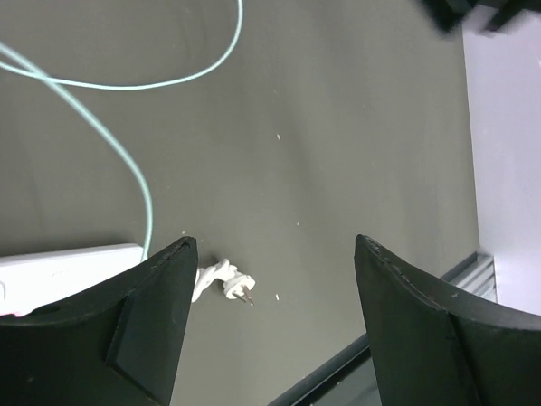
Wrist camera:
Prompt: What's the z-distance of the spot at column 418, row 157 from the camera, in cm? Roughly is fine.
Response: around 61 centimetres

Prompt: Tell me the distance from the viewpoint to the spot at column 0, row 396. I need it in cm. Roughly is fine.
Response: around 5 centimetres

Prompt: How far into the scene is the spot at column 109, row 323, counting from the camera, in cm? Roughly is fine.
Response: around 7 centimetres

Prompt: How far back from the lens is the spot at column 525, row 190, in cm? Roughly is fine.
Response: around 73 centimetres

Prompt: Which is the more faraway one, the spot at column 205, row 277 or the spot at column 356, row 204?
Response: the spot at column 356, row 204

